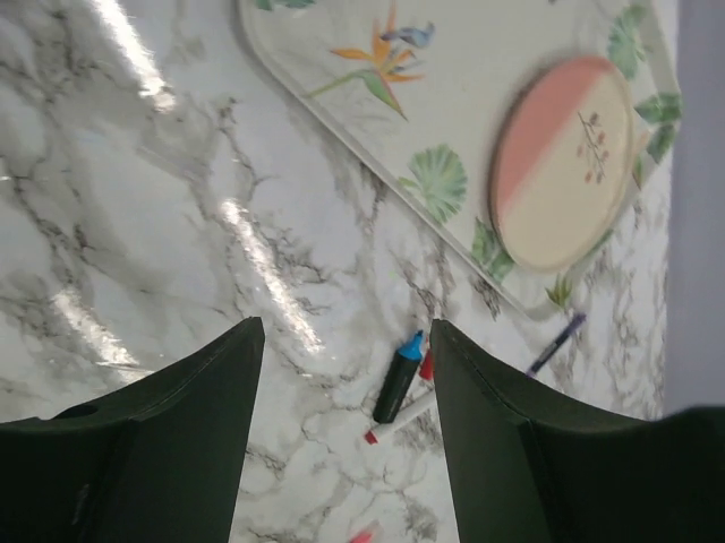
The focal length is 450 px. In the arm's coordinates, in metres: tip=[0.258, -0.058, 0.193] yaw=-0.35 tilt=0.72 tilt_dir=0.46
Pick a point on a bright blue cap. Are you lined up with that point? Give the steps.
Bright blue cap: at (411, 350)
Where the gripper would land if lowered straight down: (213, 220)
Error right in the picture ≈ 0.158 m
Error up in the picture ≈ -0.141 m
Picture right, in the arm's axes = (cos(yaw), sin(yaw)) = (cos(-0.35), sin(-0.35)) = (0.939, -0.343)
Picture up, in the arm's axes = (-sin(yaw), cos(yaw)) = (0.343, 0.939)
Move = error right · picture right + error up · picture up = 0.158 · (0.939, -0.343) + (-0.141) · (0.343, 0.939) = (0.100, -0.187) m
Goal = tip + move = (0.258, -0.058) + (0.100, -0.187) = (0.358, -0.245) m
Length of the move = √(0.100² + (-0.187)²) = 0.212 m
Lined up (within 0.02 m)? 0.212 ≥ 0.02, so no
